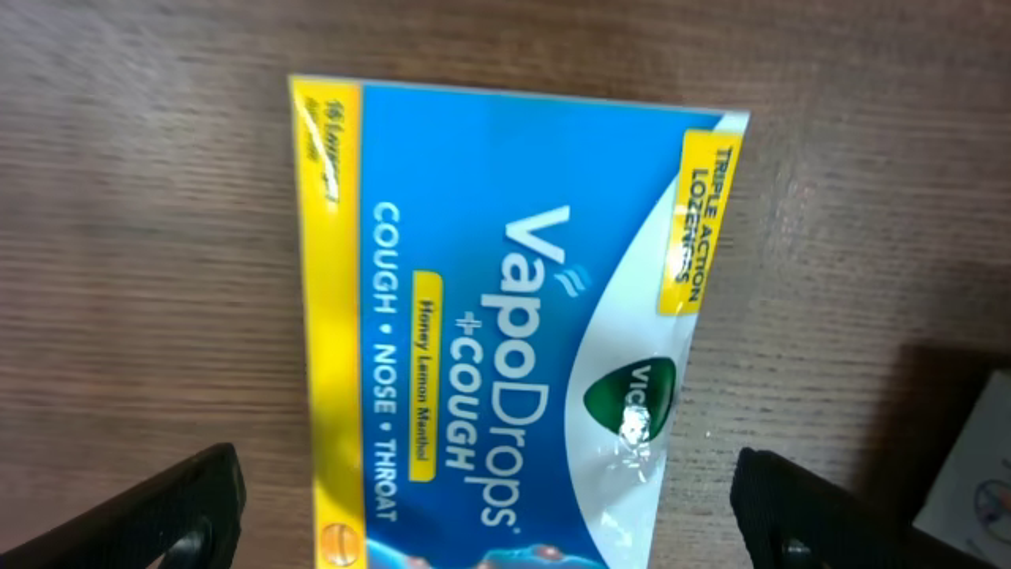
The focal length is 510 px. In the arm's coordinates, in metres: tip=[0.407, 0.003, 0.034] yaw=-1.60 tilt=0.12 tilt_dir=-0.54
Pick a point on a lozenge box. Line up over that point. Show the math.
Lozenge box: pixel (506, 316)
Going straight down, the gripper lands at: (496, 433)
Error right in the image ≈ 0.001 m
Error up in the image ≈ 0.026 m
Image right, in the arm's axes = (cos(yaw), sin(yaw)) = (cos(-1.60), sin(-1.60)) = (-0.029, -1.000)
Image up, in the arm's axes = (-sin(yaw), cos(yaw)) = (1.000, -0.029)
Move = error right × image right + error up × image up = 0.001 × (-0.029, -1.000) + 0.026 × (1.000, -0.029) = (0.026, -0.002) m
Goal = tip + move = (0.407, 0.003) + (0.026, -0.002) = (0.433, 0.001) m
Distance to move = √(0.026² + (-0.002)²) = 0.026 m
Lined up already (within 0.02 m)? 0.026 ≥ 0.02, so no
